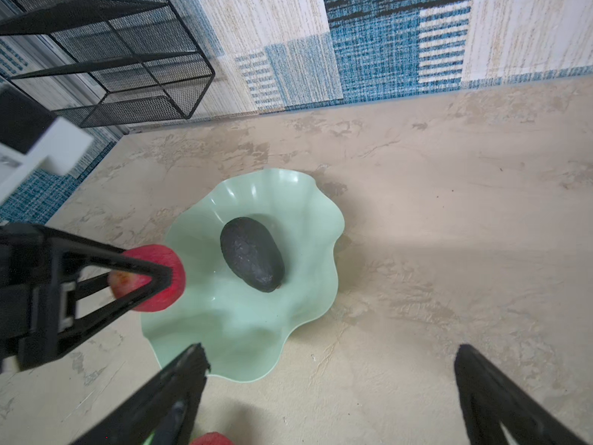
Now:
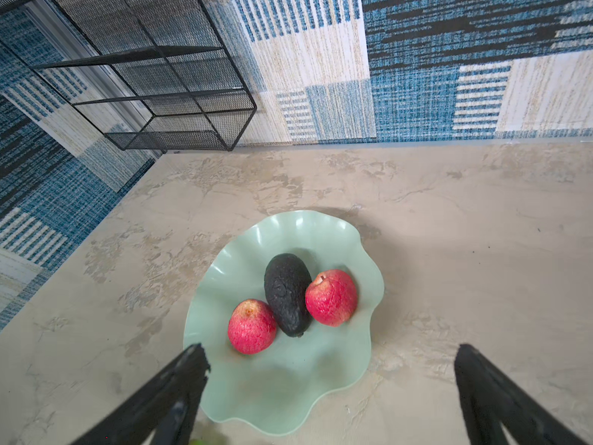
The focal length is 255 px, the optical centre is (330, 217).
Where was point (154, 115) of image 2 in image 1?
[108, 92]
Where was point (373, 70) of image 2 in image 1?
[332, 22]
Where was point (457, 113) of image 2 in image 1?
[421, 64]
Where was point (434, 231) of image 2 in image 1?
[399, 181]
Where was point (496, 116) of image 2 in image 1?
[461, 65]
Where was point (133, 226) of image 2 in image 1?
[94, 209]
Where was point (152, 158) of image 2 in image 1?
[113, 141]
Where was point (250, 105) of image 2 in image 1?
[207, 71]
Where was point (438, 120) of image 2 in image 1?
[404, 74]
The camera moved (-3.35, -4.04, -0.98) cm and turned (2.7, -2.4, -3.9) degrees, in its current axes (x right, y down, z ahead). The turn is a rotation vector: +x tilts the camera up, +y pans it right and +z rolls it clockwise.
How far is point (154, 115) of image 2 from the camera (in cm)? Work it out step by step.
In image 1: (108, 92)
Lens distortion: small, but non-square pixels can throw off triangulation
Depth by eye ~ 64.7 cm
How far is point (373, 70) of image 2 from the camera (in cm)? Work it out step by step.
In image 1: (332, 22)
Lens distortion: small, but non-square pixels can throw off triangulation
Depth by eye ~ 43.7 cm
